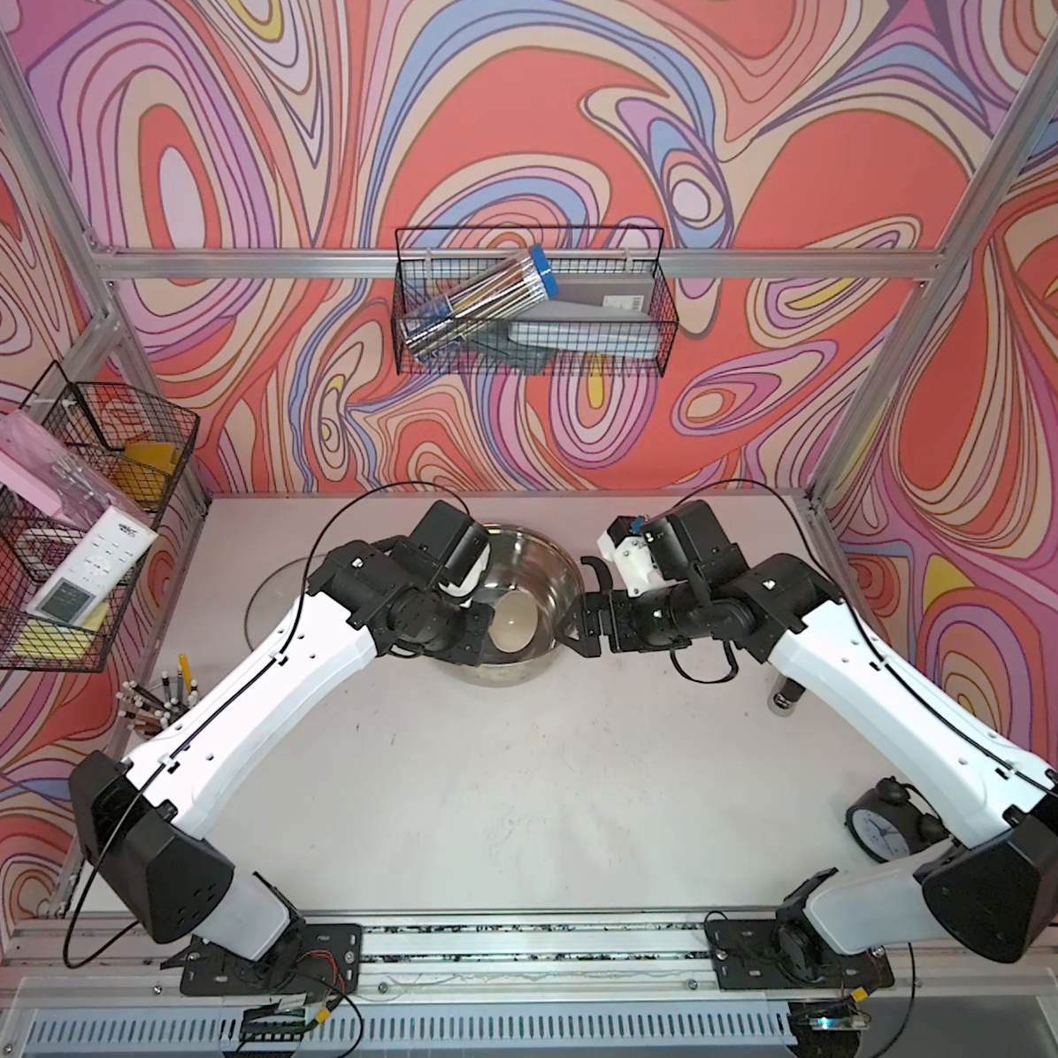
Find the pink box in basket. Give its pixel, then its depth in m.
(29, 455), 0.685 m
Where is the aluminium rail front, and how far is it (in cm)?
(624, 988), 74.1 cm
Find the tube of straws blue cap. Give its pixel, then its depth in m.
(526, 281), 0.788 m
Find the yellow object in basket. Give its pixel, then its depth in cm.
(143, 467), 79.2 cm
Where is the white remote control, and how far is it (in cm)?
(106, 552), 69.3 cm
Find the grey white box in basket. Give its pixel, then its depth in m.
(609, 313), 0.900 m
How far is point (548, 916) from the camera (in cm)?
79.5
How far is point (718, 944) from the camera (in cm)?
75.1
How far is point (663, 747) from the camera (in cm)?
92.1
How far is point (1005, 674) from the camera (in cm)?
82.4
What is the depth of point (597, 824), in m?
0.851
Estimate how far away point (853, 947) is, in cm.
60.9
